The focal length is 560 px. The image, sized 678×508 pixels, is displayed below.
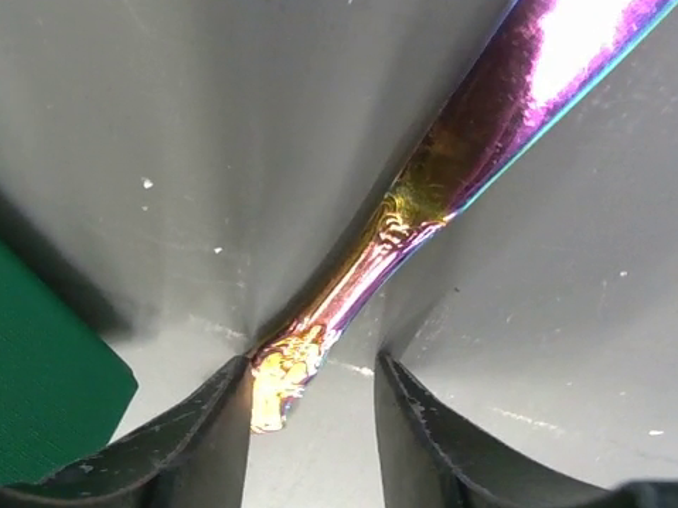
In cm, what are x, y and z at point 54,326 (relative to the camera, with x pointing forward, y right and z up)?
(12.4, -6.5, -1.7)

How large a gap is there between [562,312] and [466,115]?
5.5 centimetres

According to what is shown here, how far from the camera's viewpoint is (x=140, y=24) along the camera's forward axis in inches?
3.57

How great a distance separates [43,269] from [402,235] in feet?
0.296

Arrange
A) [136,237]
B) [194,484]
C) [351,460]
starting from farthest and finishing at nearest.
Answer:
[351,460], [136,237], [194,484]

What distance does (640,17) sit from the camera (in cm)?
8.0

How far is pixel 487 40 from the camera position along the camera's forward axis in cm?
8.6

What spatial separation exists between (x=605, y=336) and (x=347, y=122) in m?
0.079

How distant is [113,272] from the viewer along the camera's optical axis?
5.26 inches

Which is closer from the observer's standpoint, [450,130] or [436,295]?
[450,130]

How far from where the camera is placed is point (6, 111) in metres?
0.105

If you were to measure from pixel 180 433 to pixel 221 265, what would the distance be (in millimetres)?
48

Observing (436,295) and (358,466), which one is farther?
(358,466)

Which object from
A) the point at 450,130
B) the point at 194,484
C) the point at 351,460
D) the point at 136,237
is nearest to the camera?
the point at 194,484

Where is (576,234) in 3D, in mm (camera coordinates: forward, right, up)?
(109, 46, 4)

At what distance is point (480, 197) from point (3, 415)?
0.346 feet

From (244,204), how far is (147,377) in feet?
0.260

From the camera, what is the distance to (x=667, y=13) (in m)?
0.080

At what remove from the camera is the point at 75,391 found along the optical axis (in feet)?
0.413

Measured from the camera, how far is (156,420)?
3.72 inches

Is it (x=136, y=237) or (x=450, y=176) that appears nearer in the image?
(x=450, y=176)

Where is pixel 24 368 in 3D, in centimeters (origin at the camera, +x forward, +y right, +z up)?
(11.6, -6.8, -2.5)

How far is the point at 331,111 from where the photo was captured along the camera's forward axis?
0.097m
